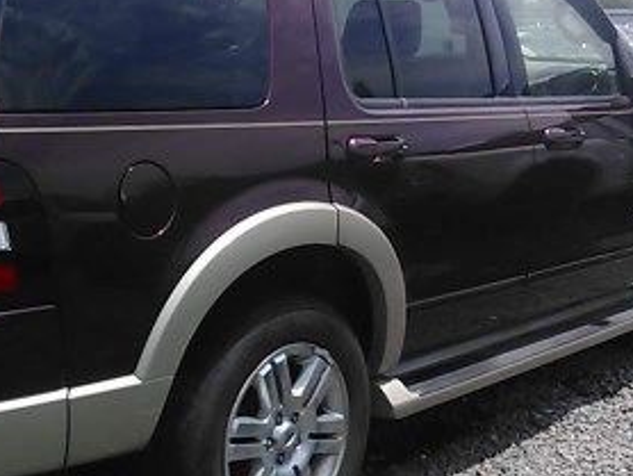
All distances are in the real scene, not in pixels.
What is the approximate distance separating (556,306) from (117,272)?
7.71ft

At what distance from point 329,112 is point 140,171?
78cm

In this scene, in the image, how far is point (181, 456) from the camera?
10.7 feet

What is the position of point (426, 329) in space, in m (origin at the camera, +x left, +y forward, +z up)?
(-0.38, 4.13, -0.31)

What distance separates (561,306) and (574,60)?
100cm

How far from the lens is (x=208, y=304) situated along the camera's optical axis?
3214mm

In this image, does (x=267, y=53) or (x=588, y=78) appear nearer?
(x=267, y=53)

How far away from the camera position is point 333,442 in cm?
375

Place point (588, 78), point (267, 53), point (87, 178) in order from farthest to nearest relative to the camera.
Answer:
1. point (588, 78)
2. point (267, 53)
3. point (87, 178)

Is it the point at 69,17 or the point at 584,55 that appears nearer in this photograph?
the point at 69,17

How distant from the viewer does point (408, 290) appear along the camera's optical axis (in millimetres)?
3973

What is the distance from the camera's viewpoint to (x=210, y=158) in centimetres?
324

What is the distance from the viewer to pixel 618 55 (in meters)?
5.20

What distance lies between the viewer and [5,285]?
2820 millimetres

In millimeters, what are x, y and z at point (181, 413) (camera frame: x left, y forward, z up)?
(373, 3283, -482)

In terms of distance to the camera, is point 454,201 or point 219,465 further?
point 454,201

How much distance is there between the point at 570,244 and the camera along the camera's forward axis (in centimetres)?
479

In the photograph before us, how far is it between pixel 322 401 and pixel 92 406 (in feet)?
2.99

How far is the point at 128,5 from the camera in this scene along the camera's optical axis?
125 inches

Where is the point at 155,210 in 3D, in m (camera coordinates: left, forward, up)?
(0.42, 3.10, 0.07)

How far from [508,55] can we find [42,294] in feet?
7.52

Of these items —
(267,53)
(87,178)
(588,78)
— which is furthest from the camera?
(588,78)

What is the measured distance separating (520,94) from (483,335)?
35.8 inches
